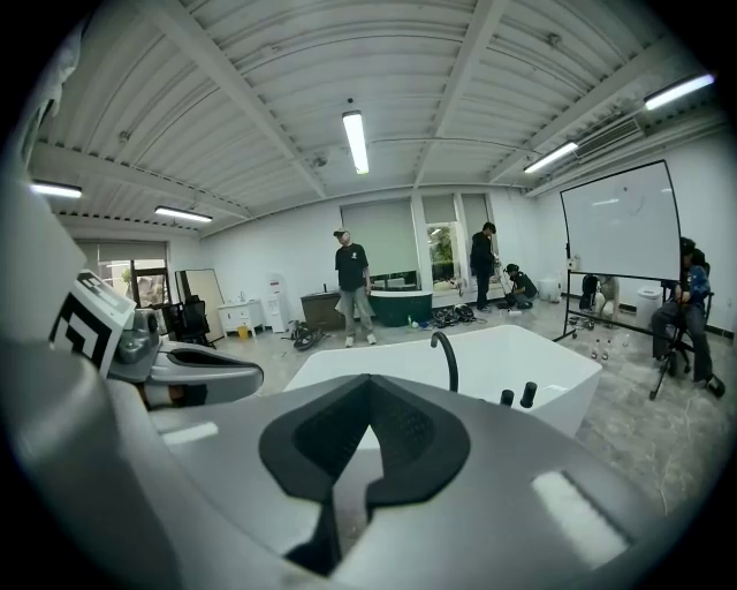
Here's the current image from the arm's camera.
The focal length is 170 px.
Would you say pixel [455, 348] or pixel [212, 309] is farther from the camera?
Pixel [212, 309]
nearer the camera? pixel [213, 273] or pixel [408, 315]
Pixel [408, 315]
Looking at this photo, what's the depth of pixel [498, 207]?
Roughly 3.18 m
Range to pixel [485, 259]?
Roughly 2.66 m
